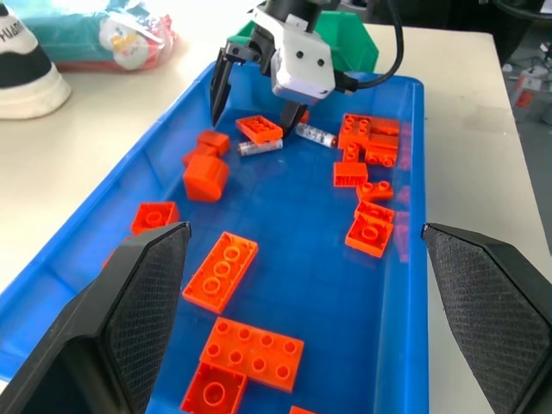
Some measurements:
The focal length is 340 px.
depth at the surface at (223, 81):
316 mm
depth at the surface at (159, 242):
82 mm
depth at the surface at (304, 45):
254 mm
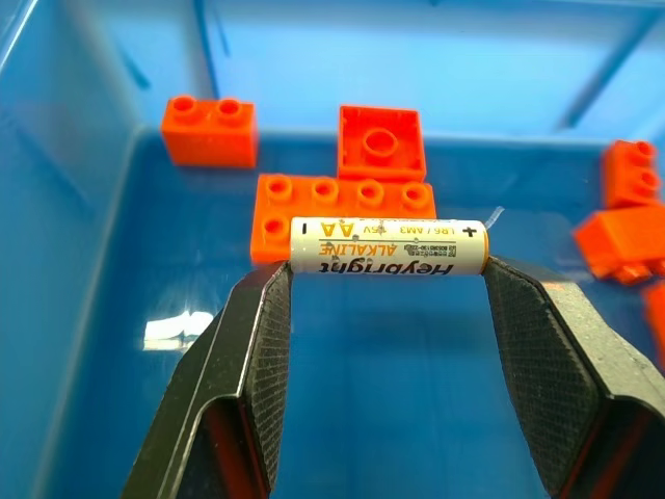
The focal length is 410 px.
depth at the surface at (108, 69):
147 mm
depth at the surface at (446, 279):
144 mm
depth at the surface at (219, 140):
150 mm
